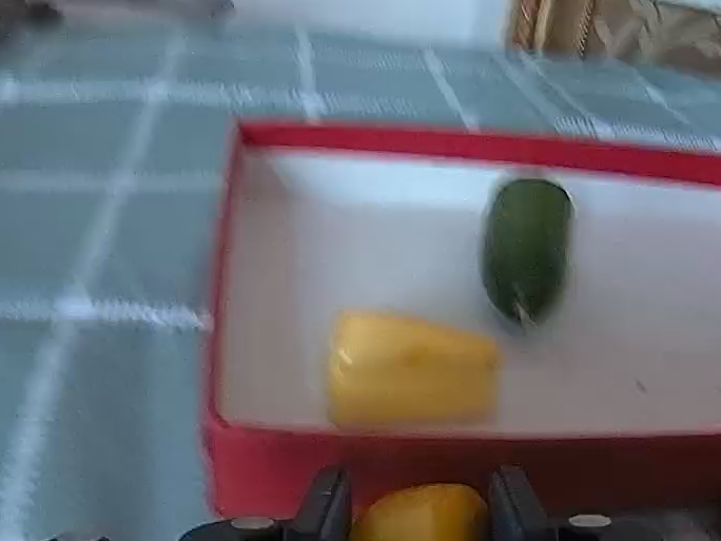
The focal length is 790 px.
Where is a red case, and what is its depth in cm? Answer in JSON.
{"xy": [260, 467], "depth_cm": 17.5}
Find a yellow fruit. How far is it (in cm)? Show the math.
Pixel: (395, 367)
Edges: (328, 366), (496, 376)
Span in the image = sqrt((496 - 328)^2 + (376 - 366)^2) = 168 px
Physical span: about 4.7 cm
Distance = focal length * physical span / span in the image = 790 * 4.7 / 168 = 22.1 cm
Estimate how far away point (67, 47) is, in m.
0.479
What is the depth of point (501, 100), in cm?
50.1
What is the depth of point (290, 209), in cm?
32.3
